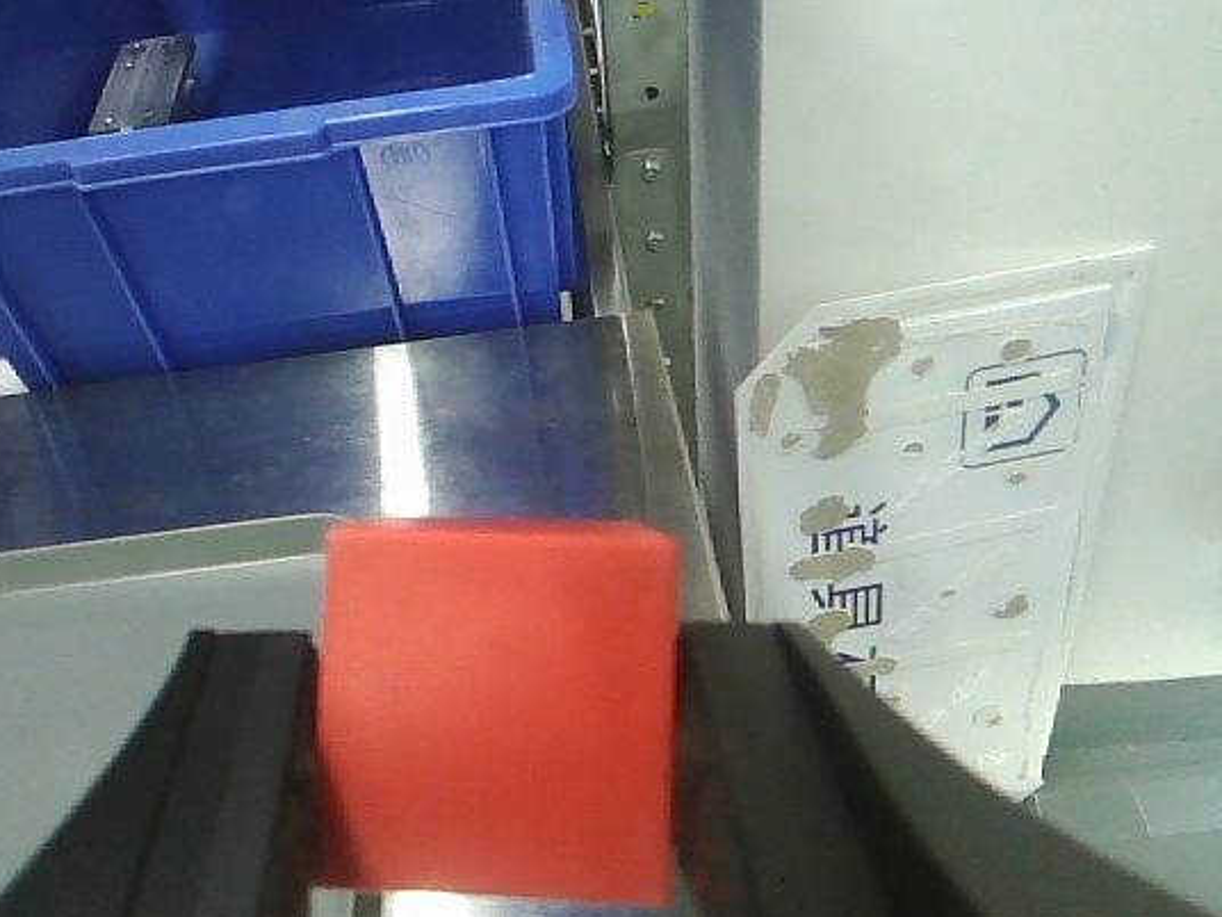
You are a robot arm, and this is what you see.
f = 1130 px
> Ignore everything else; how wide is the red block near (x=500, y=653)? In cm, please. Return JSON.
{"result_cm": 3.2}
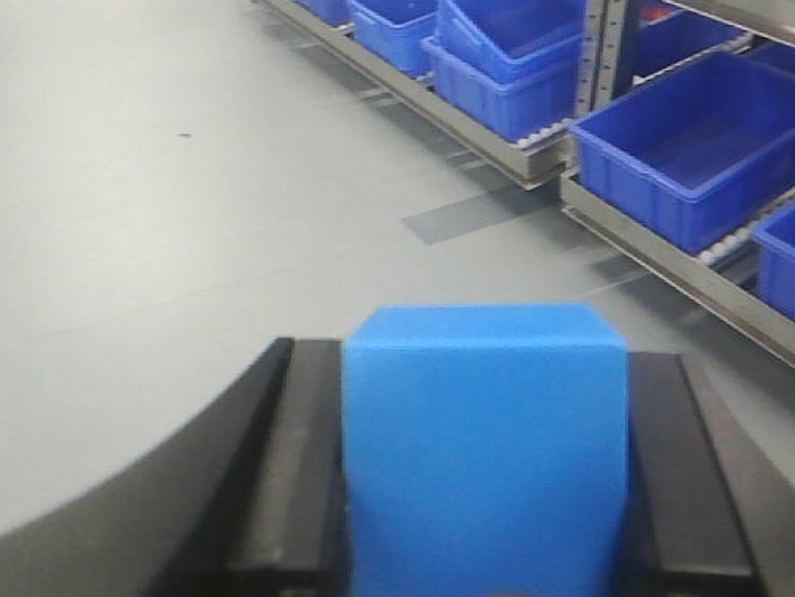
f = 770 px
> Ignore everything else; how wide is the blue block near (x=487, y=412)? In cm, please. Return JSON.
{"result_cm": 3.5}
